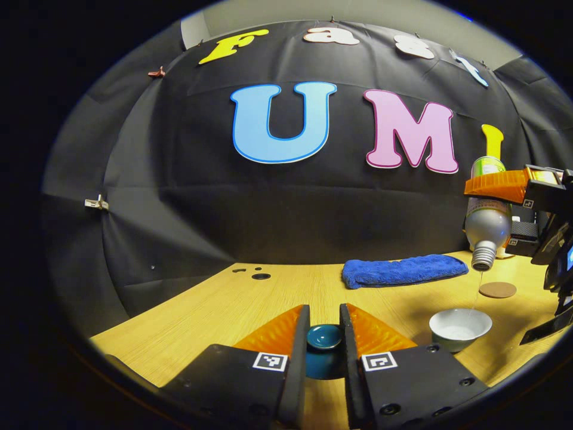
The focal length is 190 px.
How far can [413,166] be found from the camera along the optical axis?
483mm

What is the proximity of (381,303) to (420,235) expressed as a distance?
14.83 inches

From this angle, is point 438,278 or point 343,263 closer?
point 438,278

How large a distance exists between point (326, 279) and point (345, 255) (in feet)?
0.475

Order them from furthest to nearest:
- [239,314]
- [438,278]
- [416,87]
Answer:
[416,87], [438,278], [239,314]

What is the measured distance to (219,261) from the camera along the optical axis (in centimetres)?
61.3

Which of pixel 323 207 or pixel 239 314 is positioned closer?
pixel 239 314

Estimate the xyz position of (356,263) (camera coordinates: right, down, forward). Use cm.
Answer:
(20.4, 16.4, 52.5)

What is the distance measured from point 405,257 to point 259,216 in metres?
0.505

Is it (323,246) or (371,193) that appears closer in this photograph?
(371,193)

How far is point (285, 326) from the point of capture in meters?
0.101

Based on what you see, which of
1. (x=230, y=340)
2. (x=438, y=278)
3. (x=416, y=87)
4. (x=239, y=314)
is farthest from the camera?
(x=416, y=87)

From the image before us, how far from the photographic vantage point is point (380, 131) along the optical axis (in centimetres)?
47.8

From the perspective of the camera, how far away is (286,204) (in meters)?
0.554

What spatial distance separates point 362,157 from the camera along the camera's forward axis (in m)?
0.502

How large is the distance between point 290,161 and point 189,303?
46.9 centimetres

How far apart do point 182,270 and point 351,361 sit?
2.188 ft

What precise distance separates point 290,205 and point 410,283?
1.319 ft

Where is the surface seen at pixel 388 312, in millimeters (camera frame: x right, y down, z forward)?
(164, 189, 248)

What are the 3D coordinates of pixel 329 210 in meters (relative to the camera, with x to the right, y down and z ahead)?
(0.125, -0.015, 0.544)

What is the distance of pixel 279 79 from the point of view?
18.88 inches

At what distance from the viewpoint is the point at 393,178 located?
0.502 m

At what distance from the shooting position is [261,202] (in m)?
0.559
